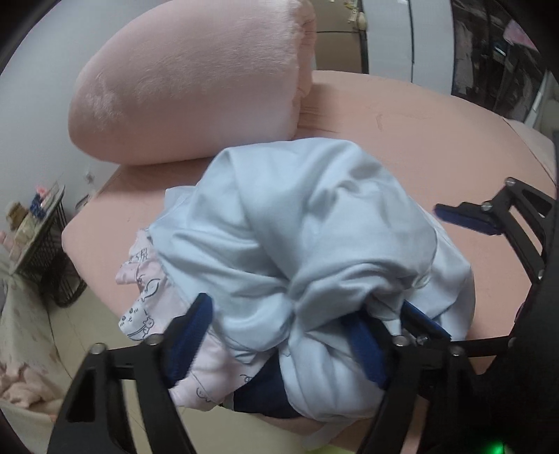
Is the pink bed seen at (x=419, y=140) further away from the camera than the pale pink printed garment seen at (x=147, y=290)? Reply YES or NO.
YES
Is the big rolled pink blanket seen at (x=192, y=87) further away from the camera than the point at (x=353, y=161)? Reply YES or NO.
YES
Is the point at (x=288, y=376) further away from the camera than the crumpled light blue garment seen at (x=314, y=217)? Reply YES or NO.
YES
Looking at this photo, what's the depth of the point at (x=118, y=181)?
About 455 mm.
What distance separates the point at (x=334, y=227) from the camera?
I'd estimate 92 mm.
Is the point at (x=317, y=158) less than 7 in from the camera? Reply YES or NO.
YES
